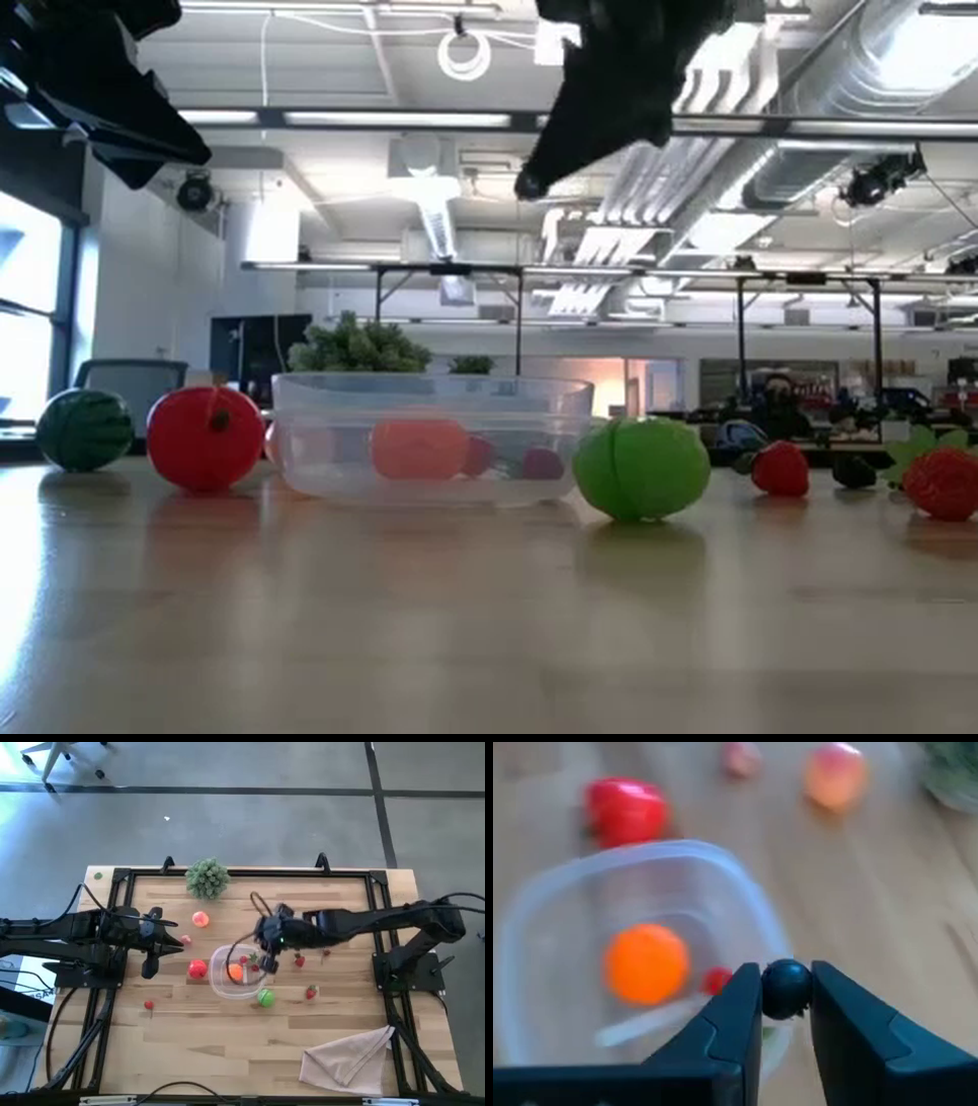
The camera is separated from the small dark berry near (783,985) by 9.8 cm.
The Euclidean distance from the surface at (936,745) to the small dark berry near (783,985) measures 27.6 cm.
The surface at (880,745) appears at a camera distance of 39.4 cm.
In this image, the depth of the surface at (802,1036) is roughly 28.8 cm.
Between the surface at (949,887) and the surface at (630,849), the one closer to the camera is the surface at (630,849).
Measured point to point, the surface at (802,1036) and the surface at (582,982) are 15.7 cm apart.
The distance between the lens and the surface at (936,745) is 29.1 cm.
